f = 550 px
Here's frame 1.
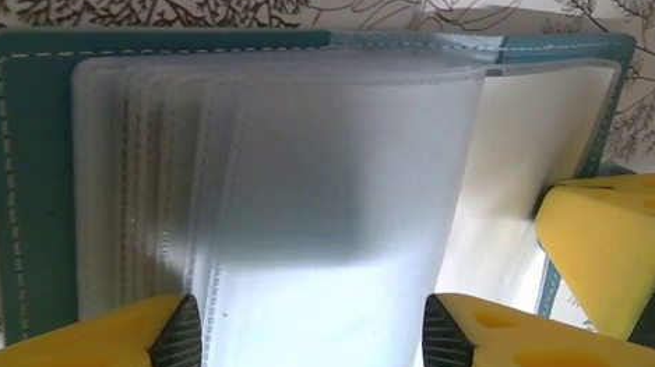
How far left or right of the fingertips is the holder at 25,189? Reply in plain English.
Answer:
The lateral offset of the holder at 25,189 from the gripper fingertips is 46 mm to the left.
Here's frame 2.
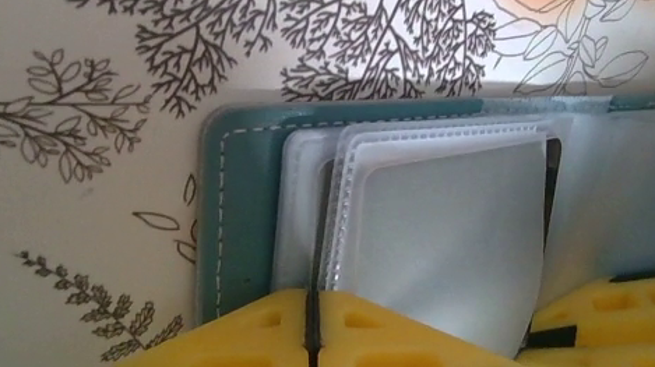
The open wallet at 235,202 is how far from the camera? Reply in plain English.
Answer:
The camera sees the open wallet at 235,202 at a depth of 88 mm.
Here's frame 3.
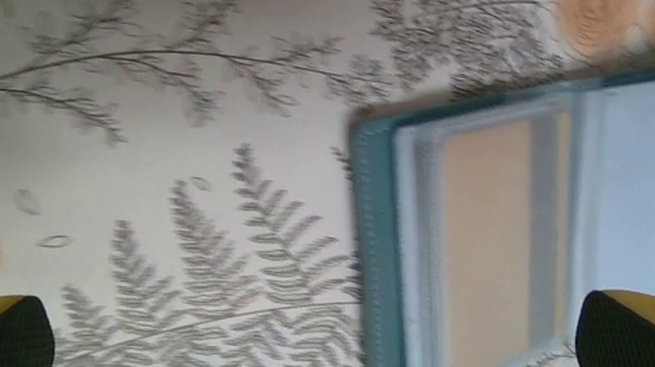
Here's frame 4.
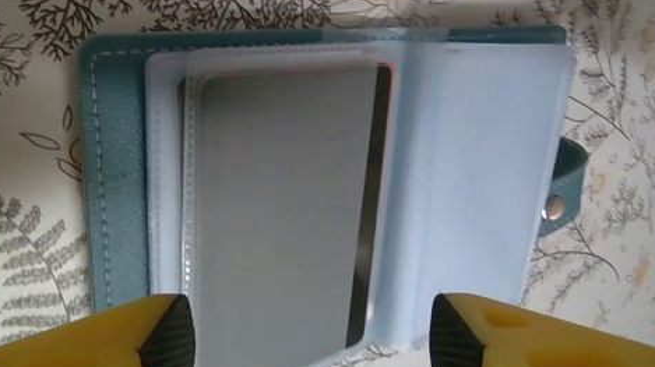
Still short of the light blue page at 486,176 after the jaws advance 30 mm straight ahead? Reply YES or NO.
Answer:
YES
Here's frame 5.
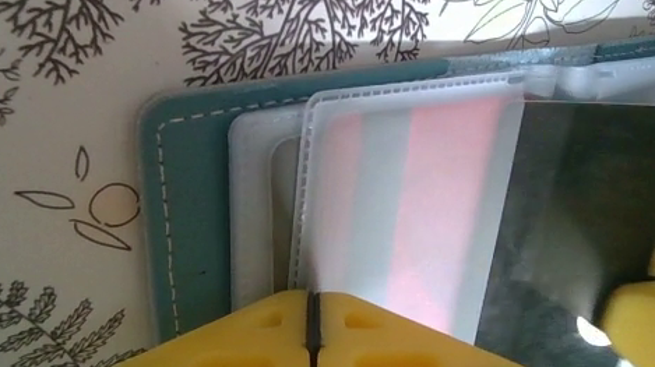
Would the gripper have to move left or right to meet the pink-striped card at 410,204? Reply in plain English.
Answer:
To line up with the pink-striped card at 410,204, the gripper must shift right.
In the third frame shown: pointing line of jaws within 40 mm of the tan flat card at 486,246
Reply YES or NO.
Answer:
NO
